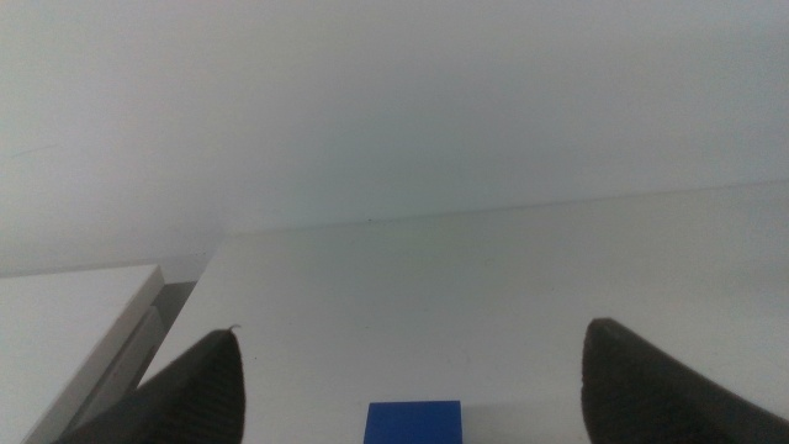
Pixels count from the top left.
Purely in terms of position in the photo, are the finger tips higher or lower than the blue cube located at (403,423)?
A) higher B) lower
A

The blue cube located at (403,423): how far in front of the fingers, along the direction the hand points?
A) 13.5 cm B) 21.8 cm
A

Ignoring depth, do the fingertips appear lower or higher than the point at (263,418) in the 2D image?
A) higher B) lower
A

